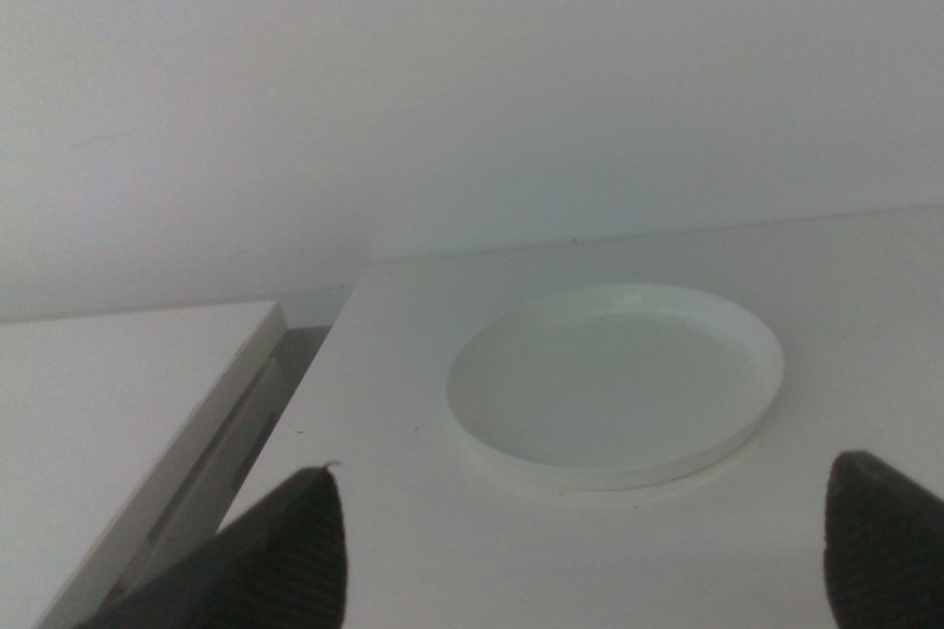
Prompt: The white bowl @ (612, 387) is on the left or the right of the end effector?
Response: right

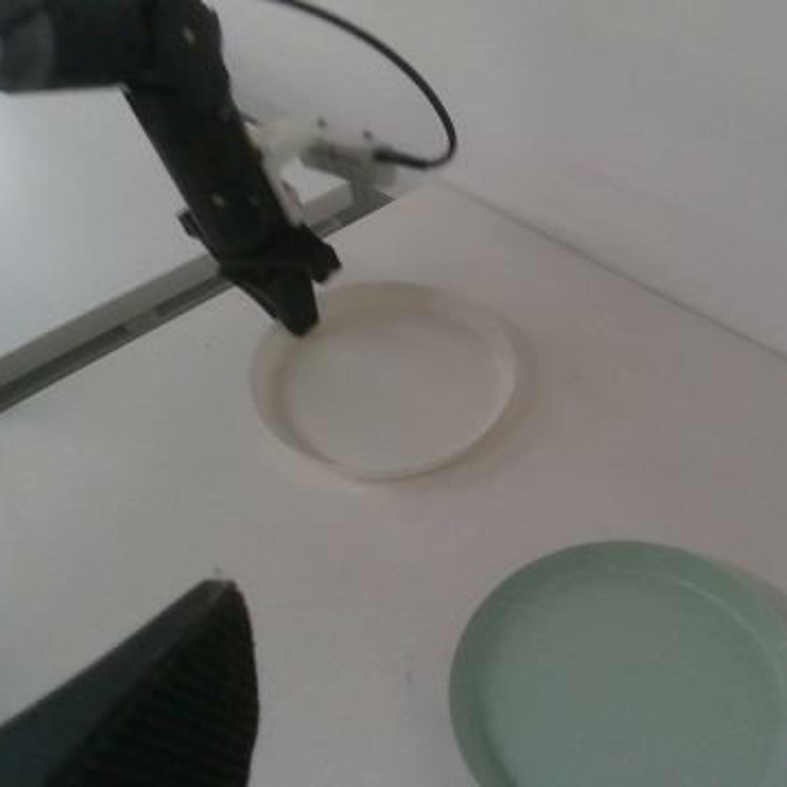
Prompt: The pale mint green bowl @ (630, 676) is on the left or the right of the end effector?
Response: right

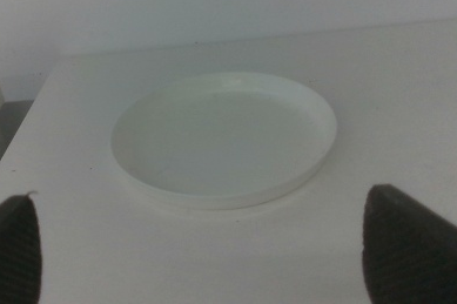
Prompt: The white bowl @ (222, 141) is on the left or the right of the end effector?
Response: right

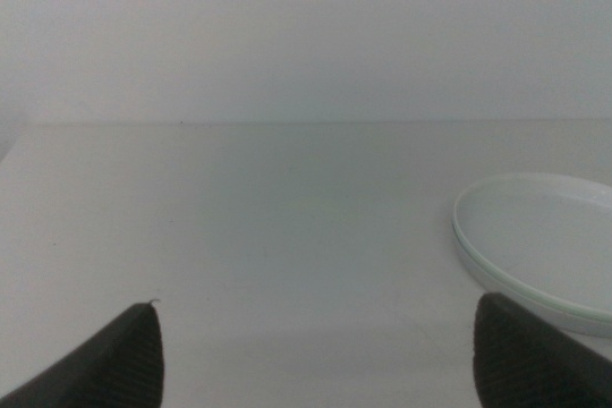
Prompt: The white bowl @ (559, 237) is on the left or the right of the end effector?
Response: right

